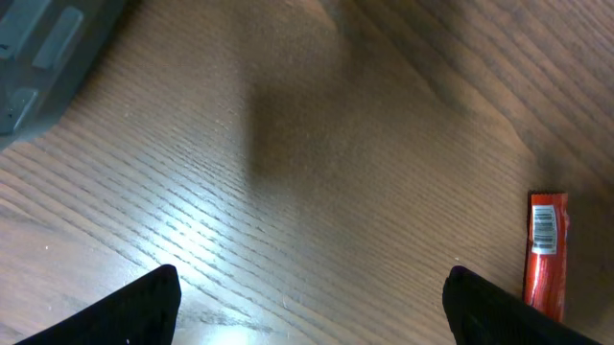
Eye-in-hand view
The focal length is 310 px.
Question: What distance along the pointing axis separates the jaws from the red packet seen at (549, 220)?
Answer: around 107 millimetres

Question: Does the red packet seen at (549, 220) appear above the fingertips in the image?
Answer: yes

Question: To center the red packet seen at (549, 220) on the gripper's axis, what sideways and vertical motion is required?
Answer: right by 167 millimetres, down by 52 millimetres

